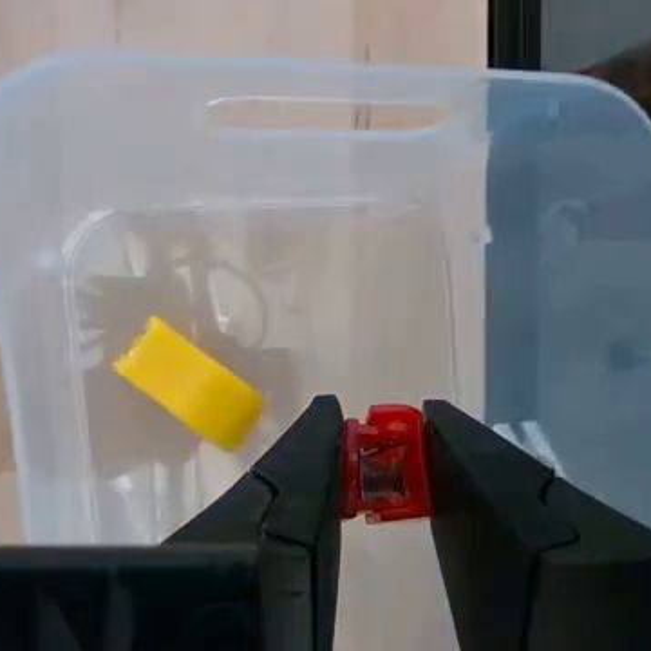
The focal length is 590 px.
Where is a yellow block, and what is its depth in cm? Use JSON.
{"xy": [185, 380], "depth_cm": 15.1}
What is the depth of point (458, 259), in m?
0.203
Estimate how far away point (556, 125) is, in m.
0.129
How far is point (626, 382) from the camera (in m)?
0.149
